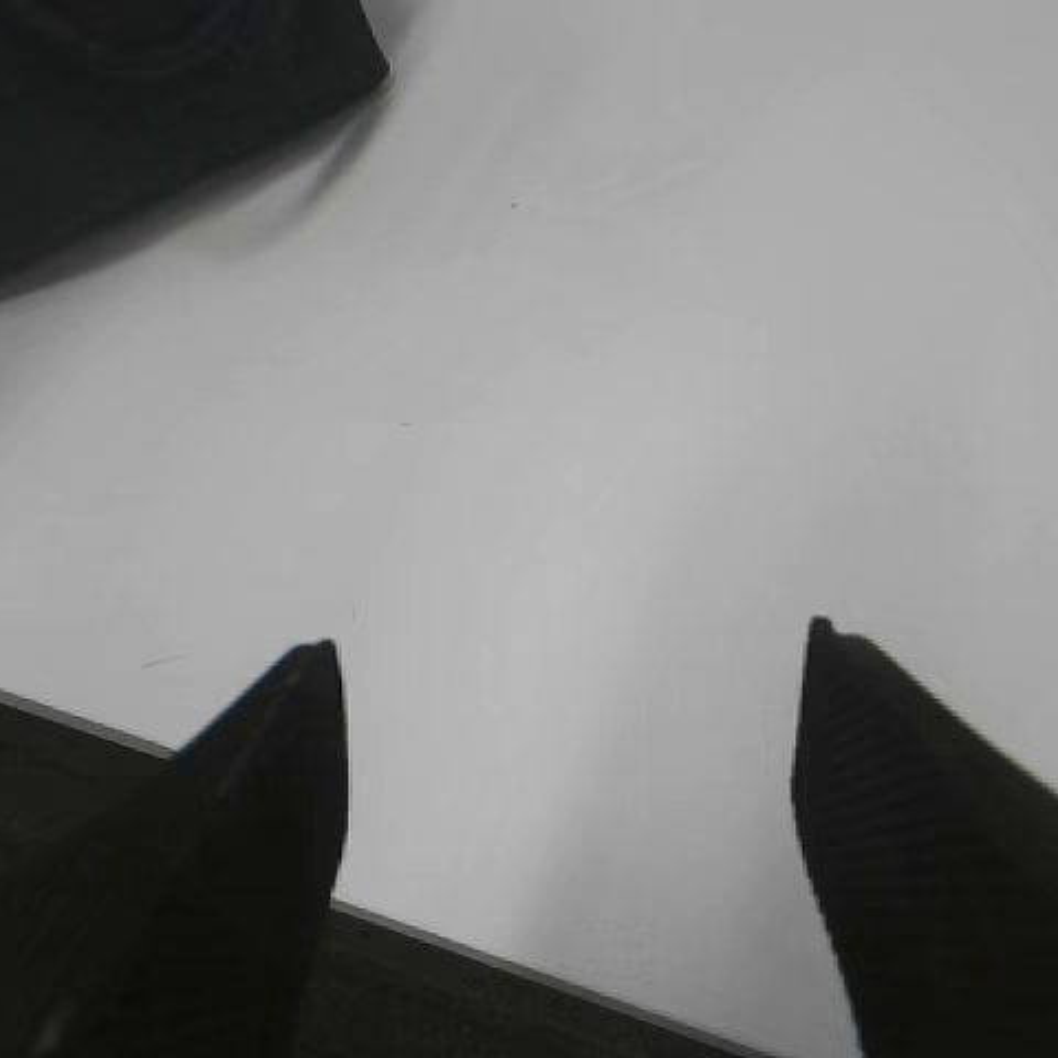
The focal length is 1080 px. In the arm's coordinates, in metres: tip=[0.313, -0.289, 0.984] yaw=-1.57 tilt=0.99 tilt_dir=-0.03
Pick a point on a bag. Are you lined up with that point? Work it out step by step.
Bag: pixel (36, 120)
Where the gripper would land if lowered vertically: (519, 997)
Gap right in the image ~ -0.180 m
Gap up in the image ~ 0.282 m
Image right, in the arm's axes = (cos(yaw), sin(yaw)) = (cos(-1.57), sin(-1.57)) = (0.001, -1.000)
Image up, in the arm's axes = (-sin(yaw), cos(yaw)) = (1.000, 0.001)
Move = gap right * image right + gap up * image up = -0.180 * (0.001, -1.000) + 0.282 * (1.000, 0.001) = (0.282, 0.180) m
Target = tip + move = (0.313, -0.289) + (0.282, 0.180) = (0.595, -0.109) m
Length of the move = sqrt(0.282**2 + 0.180**2) = 0.335 m
Lined up (within 0.02 m)? 0.335 >= 0.02, so no
